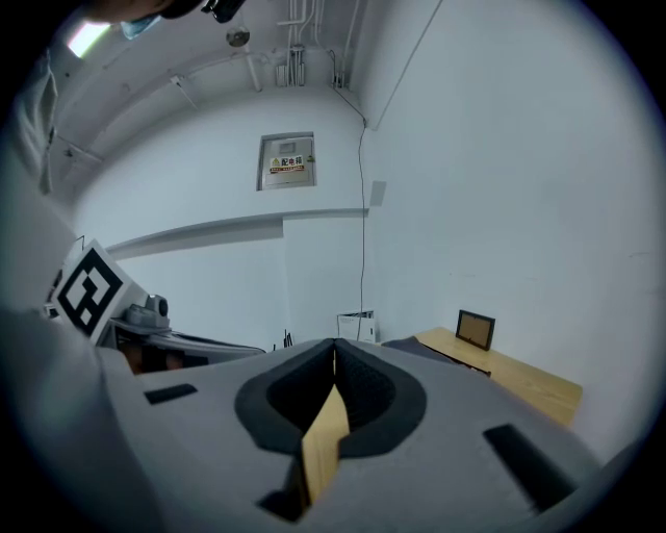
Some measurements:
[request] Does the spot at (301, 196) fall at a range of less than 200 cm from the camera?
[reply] Yes
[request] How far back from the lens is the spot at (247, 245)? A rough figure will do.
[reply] Approx. 116 cm
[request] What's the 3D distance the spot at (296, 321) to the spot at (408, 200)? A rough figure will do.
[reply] Approx. 109 cm
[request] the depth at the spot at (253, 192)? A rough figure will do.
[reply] Approx. 105 cm
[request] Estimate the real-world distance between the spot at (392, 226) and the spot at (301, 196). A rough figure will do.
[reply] Approx. 68 cm
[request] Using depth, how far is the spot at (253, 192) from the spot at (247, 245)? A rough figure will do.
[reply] Approx. 42 cm
